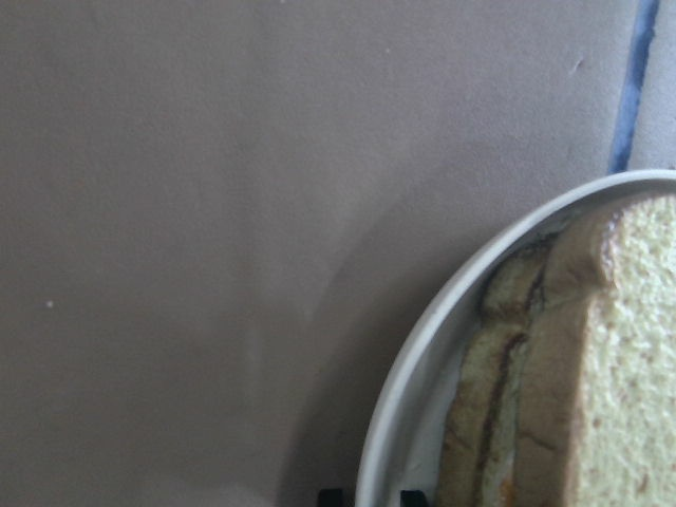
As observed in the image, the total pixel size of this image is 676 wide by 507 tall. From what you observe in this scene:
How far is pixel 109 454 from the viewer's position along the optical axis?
13.2cm

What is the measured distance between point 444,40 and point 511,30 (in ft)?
0.087

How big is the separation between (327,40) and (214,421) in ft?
0.373

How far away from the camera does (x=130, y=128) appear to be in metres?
0.123

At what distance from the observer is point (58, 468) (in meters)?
0.128

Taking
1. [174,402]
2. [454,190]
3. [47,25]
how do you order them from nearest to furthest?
[47,25], [174,402], [454,190]

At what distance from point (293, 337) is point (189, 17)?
9.1 centimetres

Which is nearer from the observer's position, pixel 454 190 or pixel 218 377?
pixel 218 377

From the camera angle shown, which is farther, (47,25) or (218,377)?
(218,377)

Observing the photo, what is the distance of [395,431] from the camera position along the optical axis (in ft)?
0.517

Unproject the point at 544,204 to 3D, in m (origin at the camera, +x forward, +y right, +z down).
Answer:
(0.168, 0.070, -0.018)

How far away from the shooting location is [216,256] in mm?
136

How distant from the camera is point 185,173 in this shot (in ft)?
0.425

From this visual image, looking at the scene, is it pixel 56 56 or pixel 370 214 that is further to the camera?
pixel 370 214

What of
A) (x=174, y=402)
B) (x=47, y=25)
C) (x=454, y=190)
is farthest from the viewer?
(x=454, y=190)

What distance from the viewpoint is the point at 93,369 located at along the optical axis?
128 mm

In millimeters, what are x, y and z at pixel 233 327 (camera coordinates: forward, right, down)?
(140, -30, 20)

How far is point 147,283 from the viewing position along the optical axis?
0.130 meters

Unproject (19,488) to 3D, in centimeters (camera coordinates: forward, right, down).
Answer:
(12.5, -8.2, 6.0)

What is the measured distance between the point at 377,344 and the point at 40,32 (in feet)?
0.405

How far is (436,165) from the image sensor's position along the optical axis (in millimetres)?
157

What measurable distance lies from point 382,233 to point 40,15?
104 millimetres

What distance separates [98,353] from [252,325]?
0.133 feet
